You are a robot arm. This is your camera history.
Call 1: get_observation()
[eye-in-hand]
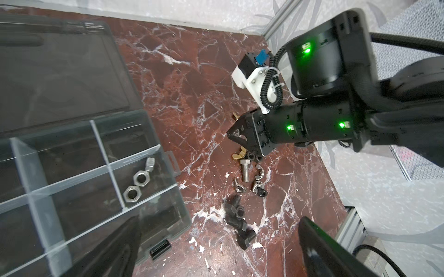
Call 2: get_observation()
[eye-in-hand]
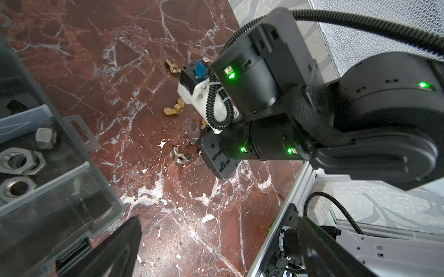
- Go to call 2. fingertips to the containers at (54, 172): 8.7 inches
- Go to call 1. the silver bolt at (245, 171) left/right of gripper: right
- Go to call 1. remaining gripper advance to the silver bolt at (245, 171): 9.4 inches
